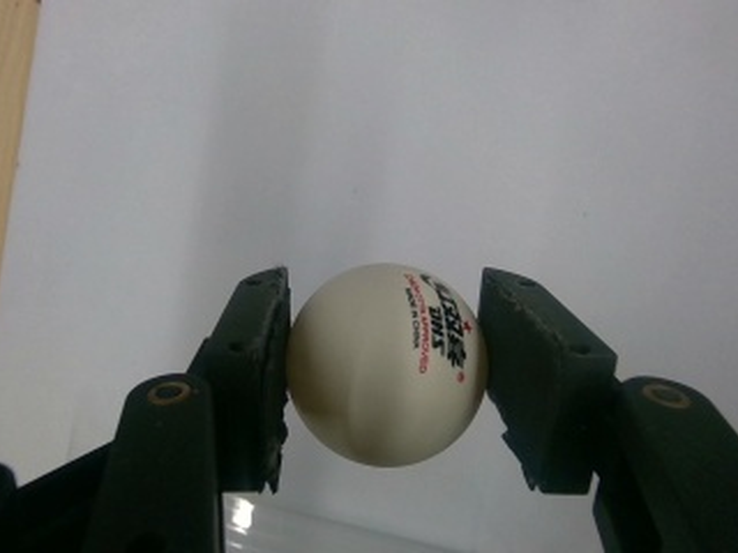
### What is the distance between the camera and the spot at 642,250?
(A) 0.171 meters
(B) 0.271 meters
B

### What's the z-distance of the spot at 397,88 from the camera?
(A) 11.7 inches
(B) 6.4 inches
A

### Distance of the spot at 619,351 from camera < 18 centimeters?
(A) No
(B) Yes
A

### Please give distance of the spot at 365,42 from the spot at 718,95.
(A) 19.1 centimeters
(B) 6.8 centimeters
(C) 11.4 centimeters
A

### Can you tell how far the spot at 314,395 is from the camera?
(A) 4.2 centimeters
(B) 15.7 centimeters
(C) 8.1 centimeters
C

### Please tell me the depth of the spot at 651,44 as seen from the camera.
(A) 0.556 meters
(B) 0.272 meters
B

